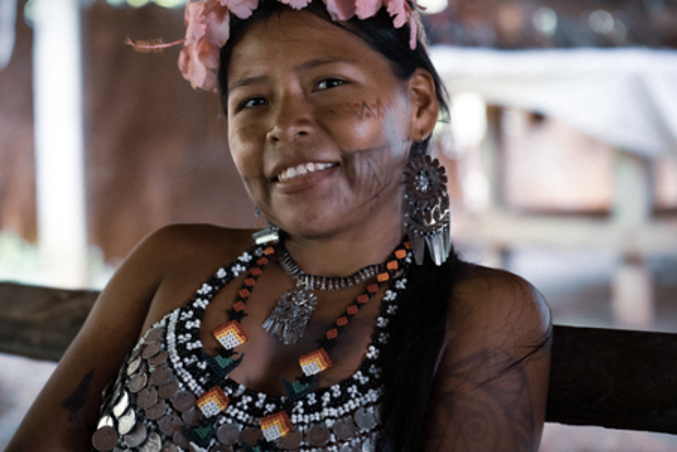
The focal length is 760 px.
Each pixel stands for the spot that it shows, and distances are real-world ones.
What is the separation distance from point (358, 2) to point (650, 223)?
3944mm

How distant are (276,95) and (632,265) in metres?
4.01

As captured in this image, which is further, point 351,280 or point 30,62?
point 30,62

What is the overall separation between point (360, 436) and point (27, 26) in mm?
5315

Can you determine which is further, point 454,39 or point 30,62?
point 30,62

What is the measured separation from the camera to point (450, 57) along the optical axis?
4.45 metres

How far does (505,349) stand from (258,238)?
58 centimetres

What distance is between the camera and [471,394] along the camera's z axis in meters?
1.23

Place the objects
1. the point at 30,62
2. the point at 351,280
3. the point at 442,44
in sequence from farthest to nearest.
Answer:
the point at 30,62, the point at 442,44, the point at 351,280

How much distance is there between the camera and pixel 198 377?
4.53 feet

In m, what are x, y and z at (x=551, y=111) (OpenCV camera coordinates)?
(1.23, -0.66, 4.41)

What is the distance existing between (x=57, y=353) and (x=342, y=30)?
1.24 m

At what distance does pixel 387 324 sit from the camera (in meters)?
1.38

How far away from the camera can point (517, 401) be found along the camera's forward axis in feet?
4.03

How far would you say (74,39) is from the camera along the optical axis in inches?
201

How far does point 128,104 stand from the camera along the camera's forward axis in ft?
19.2

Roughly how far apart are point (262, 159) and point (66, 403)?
63 centimetres

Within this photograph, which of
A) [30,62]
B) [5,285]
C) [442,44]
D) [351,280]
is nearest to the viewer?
[351,280]

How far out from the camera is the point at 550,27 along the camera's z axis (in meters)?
4.69

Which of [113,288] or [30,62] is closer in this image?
[113,288]

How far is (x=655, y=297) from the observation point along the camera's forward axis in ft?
18.7

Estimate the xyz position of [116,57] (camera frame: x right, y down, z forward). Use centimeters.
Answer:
(-174, -132, 582)

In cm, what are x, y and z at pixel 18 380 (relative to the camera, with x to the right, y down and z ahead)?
(-185, 90, 430)
